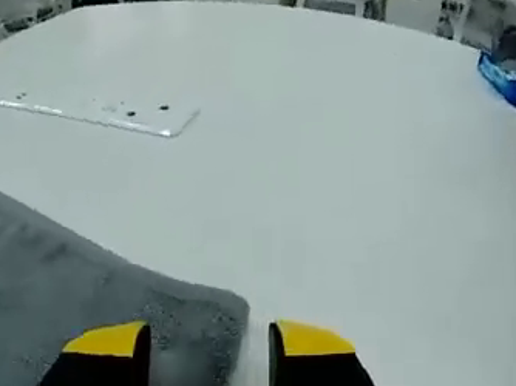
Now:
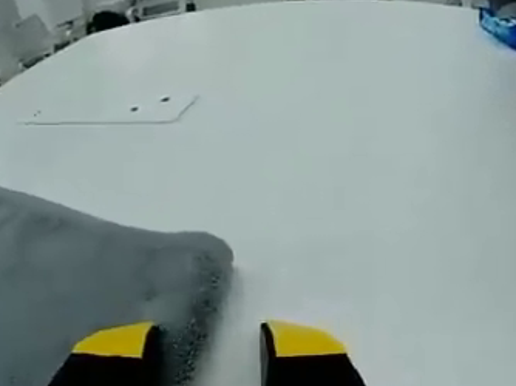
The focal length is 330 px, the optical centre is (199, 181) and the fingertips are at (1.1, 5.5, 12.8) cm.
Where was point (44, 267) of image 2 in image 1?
[39, 298]
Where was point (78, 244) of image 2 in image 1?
[76, 273]
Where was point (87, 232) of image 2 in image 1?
[88, 262]
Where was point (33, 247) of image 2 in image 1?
[26, 270]
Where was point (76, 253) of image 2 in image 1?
[74, 285]
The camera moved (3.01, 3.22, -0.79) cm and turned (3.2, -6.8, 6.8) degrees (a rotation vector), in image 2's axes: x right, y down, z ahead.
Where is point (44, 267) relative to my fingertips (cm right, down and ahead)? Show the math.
Same point in image 1: (39, 298)
Lens distortion: too large to triangulate
Estimated depth ~ 17.0 cm
Right of the camera ~ -9.0 cm
Down from the camera ~ 5.0 cm
From the fingertips = (right, down, depth) - fingertips = (-9.0, 5.0, 17.0) - (1.1, 5.5, 12.8) = (-10.1, -0.5, 4.2) cm
Between the fingers? no
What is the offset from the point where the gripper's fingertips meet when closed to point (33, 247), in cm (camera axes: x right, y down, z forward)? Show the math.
Same point in image 1: (26, 270)
Lens distortion: too large to triangulate
Estimated depth ~ 18.6 cm
Right of the camera ~ -10.5 cm
Down from the camera ~ 4.2 cm
From the fingertips = (right, down, depth) - fingertips = (-10.5, 4.2, 18.6) - (1.1, 5.5, 12.8) = (-11.6, -1.3, 5.8) cm
Between the fingers? no
